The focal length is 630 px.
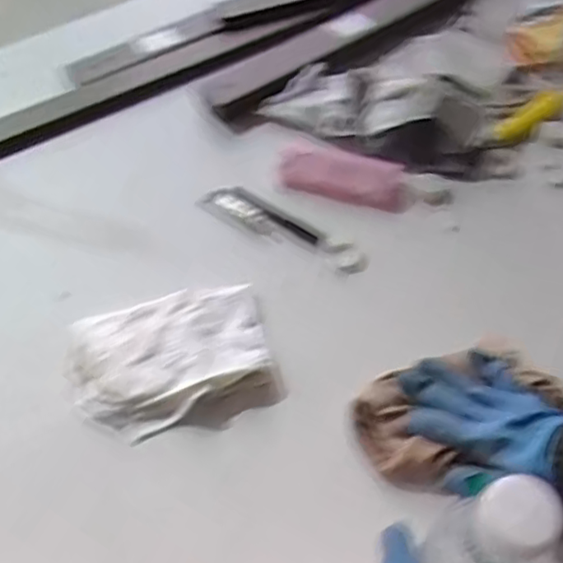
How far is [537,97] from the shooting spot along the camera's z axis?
0.963 m

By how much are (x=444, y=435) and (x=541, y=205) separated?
407mm

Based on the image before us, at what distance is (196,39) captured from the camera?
113.0 centimetres

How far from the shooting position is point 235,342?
667mm

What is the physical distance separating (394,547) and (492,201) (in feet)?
1.788

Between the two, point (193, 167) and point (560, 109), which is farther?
point (560, 109)

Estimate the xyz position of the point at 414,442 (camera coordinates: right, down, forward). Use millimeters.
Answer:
(123, 149, 586)

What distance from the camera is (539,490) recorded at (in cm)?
33.4

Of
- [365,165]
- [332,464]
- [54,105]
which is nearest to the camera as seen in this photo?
[332,464]

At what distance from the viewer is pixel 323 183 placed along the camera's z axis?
2.715 feet

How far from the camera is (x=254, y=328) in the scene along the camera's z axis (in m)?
0.681

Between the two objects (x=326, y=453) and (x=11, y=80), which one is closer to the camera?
(x=326, y=453)

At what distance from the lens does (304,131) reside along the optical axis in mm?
884

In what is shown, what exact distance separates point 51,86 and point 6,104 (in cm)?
9.9

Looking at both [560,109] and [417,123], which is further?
[560,109]

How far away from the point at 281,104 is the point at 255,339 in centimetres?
38.4

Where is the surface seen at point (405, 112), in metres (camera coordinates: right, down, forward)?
(0.170, -0.232, 0.860)

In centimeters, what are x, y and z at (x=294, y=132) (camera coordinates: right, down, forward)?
(1.8, -20.5, 86.4)

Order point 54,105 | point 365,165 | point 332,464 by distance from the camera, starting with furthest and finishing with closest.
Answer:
point 54,105
point 365,165
point 332,464

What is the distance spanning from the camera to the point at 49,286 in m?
0.751

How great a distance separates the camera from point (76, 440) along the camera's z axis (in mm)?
632

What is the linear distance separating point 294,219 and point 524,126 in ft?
1.288

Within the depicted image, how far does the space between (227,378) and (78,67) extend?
1.959 feet
